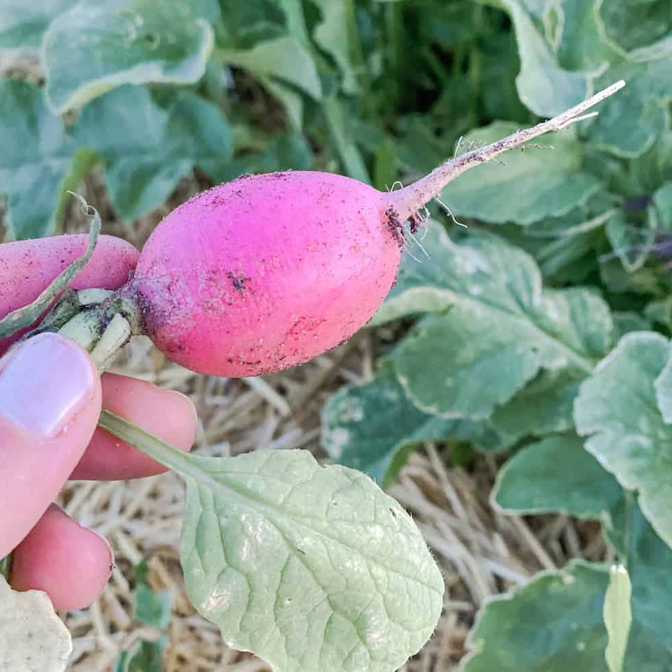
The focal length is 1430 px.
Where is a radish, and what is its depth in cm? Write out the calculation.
Location: (285, 261)
Edges: (142, 327), (620, 83)
Apparent span = sqrt((620 - 142)**2 + (327 - 83)**2) = 537 px
Actual span ~ 8.5 cm
Depth = focal length * actual span / apparent span = 1430 * 8.5 / 537 = 22.6 cm
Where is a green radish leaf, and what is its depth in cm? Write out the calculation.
Location: (299, 562)
Edges: (104, 425), (424, 643)
Apparent span = sqrt((424 - 104)**2 + (643 - 425)**2) = 387 px
Actual span ~ 6.0 cm
Depth = focal length * actual span / apparent span = 1430 * 6.0 / 387 = 22.2 cm
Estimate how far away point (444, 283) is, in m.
0.306
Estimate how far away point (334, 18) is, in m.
0.326
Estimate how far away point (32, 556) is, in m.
0.247
